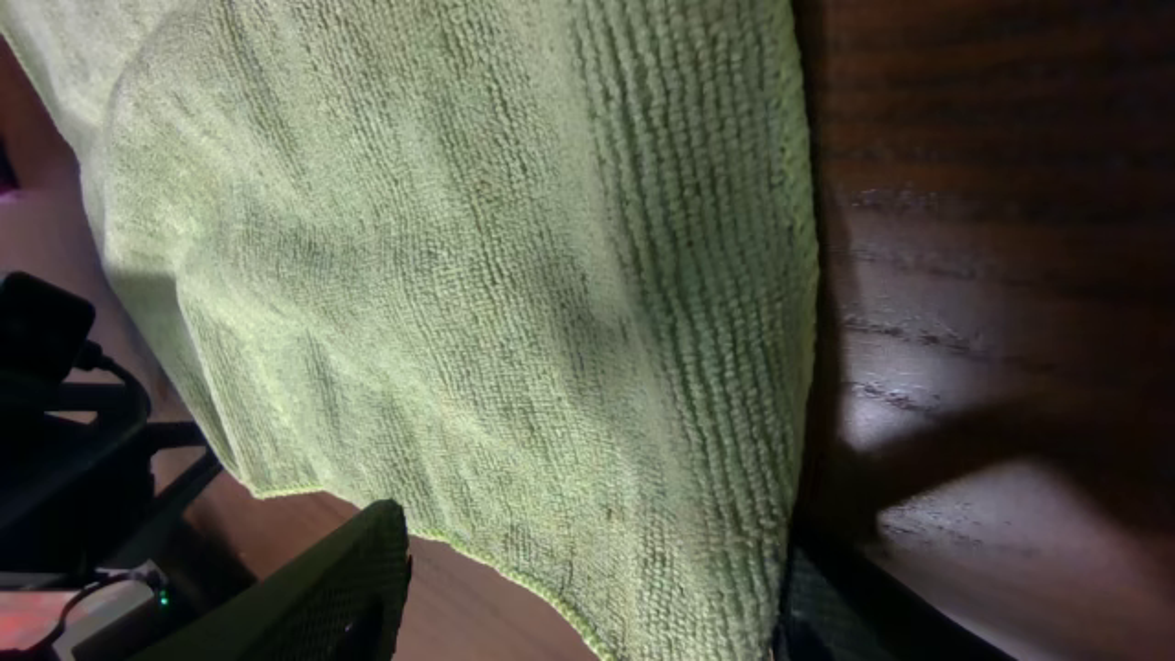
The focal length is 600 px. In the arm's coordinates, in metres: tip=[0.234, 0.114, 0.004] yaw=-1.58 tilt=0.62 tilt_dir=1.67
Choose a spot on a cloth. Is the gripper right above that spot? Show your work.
Cloth: at (450, 202)
Spot straight below the gripper: (624, 499)
Offset right in the image ≈ -0.045 m
Offset up in the image ≈ 0.043 m
Image right, in the arm's axes = (cos(yaw), sin(yaw)) = (cos(-1.58), sin(-1.58)) = (-0.009, -1.000)
Image up, in the arm's axes = (-sin(yaw), cos(yaw)) = (1.000, -0.009)
Move = offset right · image right + offset up · image up = -0.045 · (-0.009, -1.000) + 0.043 · (1.000, -0.009) = (0.043, 0.045) m
New position = tip + move = (0.234, 0.114) + (0.043, 0.045) = (0.277, 0.159) m
Length of the move = √(0.043² + 0.045²) = 0.062 m
Lined up (within 0.02 m)? 0.062 ≥ 0.02, so no
